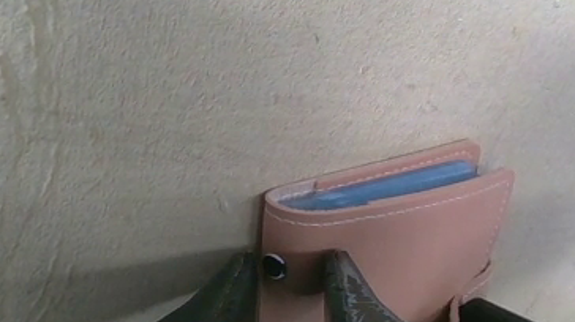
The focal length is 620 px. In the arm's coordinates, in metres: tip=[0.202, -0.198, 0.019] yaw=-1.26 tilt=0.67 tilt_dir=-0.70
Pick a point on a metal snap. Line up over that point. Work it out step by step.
Metal snap: at (272, 265)
Where the gripper would land: (289, 264)
Offset right in the image ≈ -0.004 m
Offset up in the image ≈ 0.001 m
Image right, in the arm's axes = (cos(yaw), sin(yaw)) = (cos(-1.26), sin(-1.26)) = (0.306, -0.952)
Image up, in the arm's axes = (-sin(yaw), cos(yaw)) = (0.952, 0.306)
Move = offset right * image right + offset up * image up = -0.004 * (0.306, -0.952) + 0.001 * (0.952, 0.306) = (0.000, 0.004) m
New position = tip + move = (0.202, -0.198) + (0.000, 0.004) = (0.202, -0.194) m
Length of the move = sqrt(0.000^2 + 0.004^2) = 0.004 m
Lined up before the move (within 0.02 m)? 0.004 < 0.02, so yes
